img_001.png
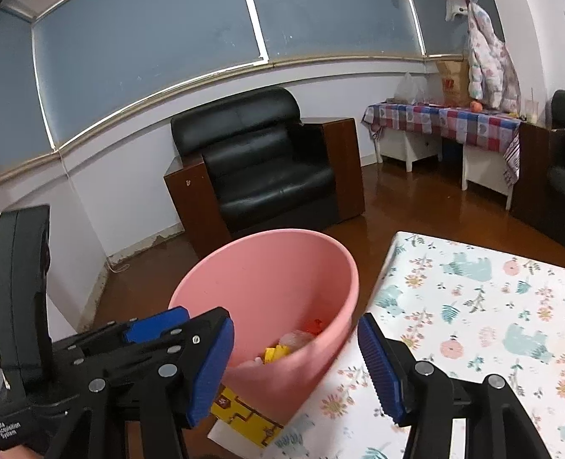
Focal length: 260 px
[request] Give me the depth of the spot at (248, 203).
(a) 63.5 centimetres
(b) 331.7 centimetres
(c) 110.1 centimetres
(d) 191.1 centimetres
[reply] c
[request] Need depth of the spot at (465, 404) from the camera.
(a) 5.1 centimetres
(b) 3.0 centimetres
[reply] a
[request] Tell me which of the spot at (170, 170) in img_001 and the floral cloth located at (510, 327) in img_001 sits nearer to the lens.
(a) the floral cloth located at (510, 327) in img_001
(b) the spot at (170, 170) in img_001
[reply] a
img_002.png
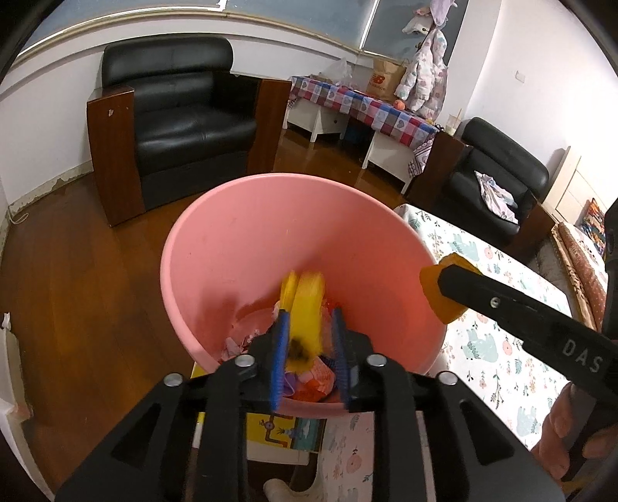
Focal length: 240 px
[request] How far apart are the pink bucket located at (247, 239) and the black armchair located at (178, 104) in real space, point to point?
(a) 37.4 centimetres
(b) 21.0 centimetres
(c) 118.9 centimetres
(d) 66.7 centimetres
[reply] c
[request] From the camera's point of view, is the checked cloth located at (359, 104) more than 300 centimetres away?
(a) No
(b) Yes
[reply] a
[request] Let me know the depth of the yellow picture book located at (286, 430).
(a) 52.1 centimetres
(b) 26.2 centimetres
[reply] b
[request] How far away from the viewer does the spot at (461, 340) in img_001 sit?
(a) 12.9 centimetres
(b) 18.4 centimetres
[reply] b
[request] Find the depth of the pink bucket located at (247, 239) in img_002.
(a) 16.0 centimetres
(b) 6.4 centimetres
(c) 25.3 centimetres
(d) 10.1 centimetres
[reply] c
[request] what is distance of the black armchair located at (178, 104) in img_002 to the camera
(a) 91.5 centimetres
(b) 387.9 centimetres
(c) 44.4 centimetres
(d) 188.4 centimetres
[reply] a
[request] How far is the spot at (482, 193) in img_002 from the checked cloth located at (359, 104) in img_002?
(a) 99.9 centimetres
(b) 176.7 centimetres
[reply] a
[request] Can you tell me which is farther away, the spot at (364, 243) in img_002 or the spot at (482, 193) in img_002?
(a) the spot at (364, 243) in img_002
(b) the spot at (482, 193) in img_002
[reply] b
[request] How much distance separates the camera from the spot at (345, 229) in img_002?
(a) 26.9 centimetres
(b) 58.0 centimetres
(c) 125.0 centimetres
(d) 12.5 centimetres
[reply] a
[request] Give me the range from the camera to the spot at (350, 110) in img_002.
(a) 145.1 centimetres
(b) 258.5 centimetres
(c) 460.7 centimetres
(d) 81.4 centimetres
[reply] a
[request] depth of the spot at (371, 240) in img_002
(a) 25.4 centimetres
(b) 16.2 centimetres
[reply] a
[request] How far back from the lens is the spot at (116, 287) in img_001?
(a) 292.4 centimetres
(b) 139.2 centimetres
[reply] b
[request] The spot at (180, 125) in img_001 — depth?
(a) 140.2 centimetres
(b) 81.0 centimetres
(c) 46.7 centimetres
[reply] a
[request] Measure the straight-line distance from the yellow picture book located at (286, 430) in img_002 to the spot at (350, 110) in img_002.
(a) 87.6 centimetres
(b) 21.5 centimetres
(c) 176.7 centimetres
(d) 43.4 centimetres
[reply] c
